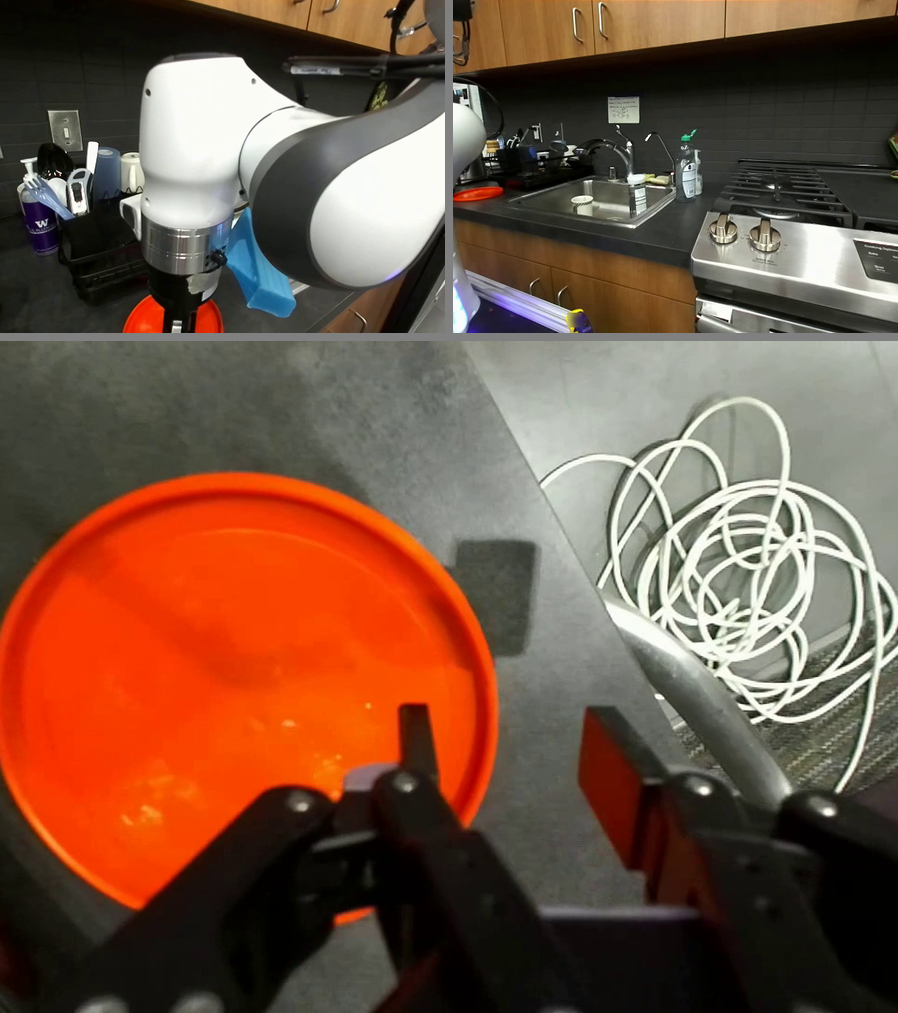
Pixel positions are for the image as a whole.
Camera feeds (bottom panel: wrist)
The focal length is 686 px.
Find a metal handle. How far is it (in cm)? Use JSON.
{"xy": [707, 700], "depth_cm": 32.6}
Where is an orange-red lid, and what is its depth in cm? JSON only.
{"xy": [211, 631], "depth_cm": 21.0}
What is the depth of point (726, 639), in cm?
113.2
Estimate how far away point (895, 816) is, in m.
1.182
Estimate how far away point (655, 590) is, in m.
1.099
